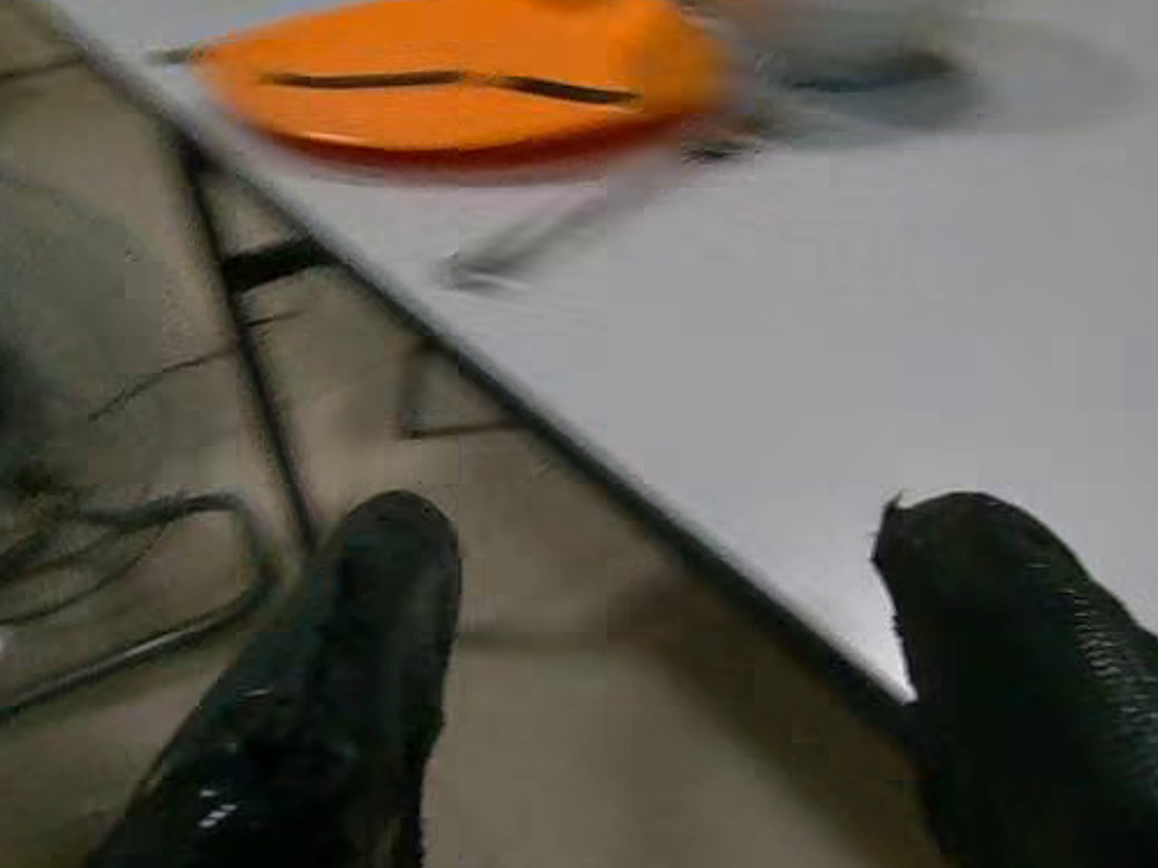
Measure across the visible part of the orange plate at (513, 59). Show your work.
Actual span ≈ 22.4 cm
Endpoints: (208, 85), (714, 43)
Apparent span = √((714 - 208)² + (85 - 43)²) = 508 px
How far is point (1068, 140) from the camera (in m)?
0.389
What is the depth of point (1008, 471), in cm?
23.8
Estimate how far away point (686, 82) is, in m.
0.403
